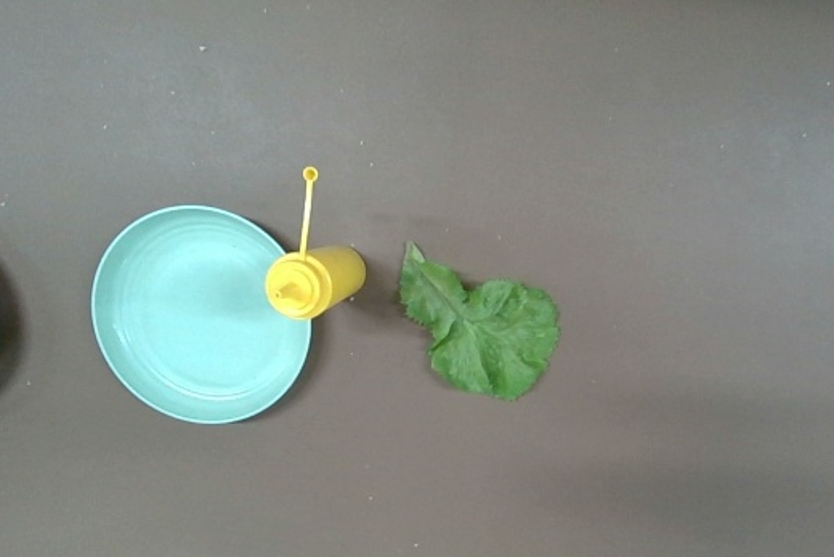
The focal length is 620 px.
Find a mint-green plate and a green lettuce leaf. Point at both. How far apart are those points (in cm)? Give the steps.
Mint-green plate: at (190, 333), depth ≈ 57.9 cm
Green lettuce leaf: at (496, 329), depth ≈ 57.5 cm
Difference in the image plane ≈ 28.7 cm
Depth difference = 57.9 − 57.5 = 0.4 cm
Distance = √(difference in the image plane² + depth difference²) = √(28.7² + 0.4²) = 28.7 cm
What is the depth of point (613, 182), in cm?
55.4
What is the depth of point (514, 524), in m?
0.63
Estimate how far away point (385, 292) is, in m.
0.58
